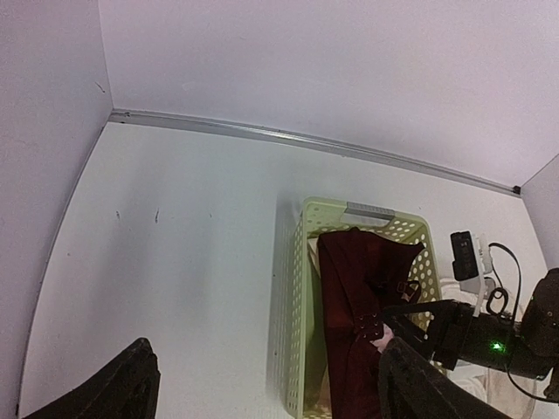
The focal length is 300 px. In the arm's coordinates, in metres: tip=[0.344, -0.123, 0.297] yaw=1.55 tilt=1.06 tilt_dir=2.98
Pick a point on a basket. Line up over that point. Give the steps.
Basket: pixel (323, 216)
Going straight down, the gripper lands at: (215, 375)
Offset right in the image ≈ 0.131 m
Offset up in the image ≈ 0.212 m
Image right, in the arm's axes = (cos(yaw), sin(yaw)) = (cos(1.55), sin(1.55)) = (0.021, 1.000)
Image up, in the arm's axes = (-sin(yaw), cos(yaw)) = (-1.000, 0.021)
Move = offset right * image right + offset up * image up = 0.131 * (0.021, 1.000) + 0.212 * (-1.000, 0.021) = (-0.209, 0.135) m
New position = tip + move = (0.344, -0.123) + (-0.209, 0.135) = (0.135, 0.012) m
Distance to move = sqrt((-0.209)^2 + 0.135^2) = 0.249 m
Already lined up (within 0.02 m)? 0.249 >= 0.02, so no
